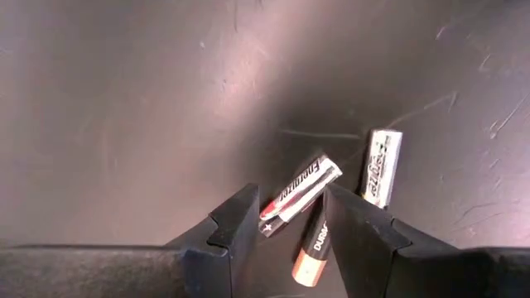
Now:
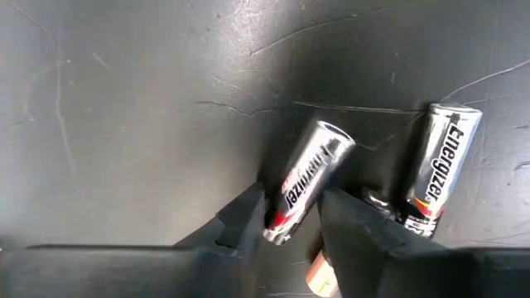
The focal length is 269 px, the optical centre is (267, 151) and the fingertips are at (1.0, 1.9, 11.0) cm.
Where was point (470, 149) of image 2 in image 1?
[400, 159]
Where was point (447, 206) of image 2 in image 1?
[389, 202]
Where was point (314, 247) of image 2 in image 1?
[298, 249]
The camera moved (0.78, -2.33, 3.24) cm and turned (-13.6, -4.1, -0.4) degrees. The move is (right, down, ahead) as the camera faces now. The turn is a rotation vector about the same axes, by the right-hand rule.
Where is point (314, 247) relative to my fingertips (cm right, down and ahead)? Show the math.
Match in image 1: (298, 249)
Lens distortion: small
Without the rotation = (298, 249) rotated by (13.6, 4.1, 0.4) degrees = (315, 182)
Parallax in y = 182 - 247 = -65 px
Pixels from centre = 182 - 151 = 31 px
Depth = (focal length · move down - pixels from centre · move ahead) / parallax = (269 · (-2.33) - 31 · 3.24) / (-65) = (-626.77 - 100.44) / (-65) = -727.21 / (-65) = 11.2 cm
Right of the camera = (x - centre x) · depth / focal length = (314 - 267) · 11.2 / 269 = 2.0 cm
Down from the camera = (y - centre y) · depth / focal length = (247 - 151) · 11.2 / 269 = 4.0 cm
From the fingertips = (right, down, depth) - fingertips = (2.0, 4.0, 11.2) - (1.0, 1.9, 11.0) = (1.0, 2.1, 0.2) cm
Would the fingertips close on that exact spot? no
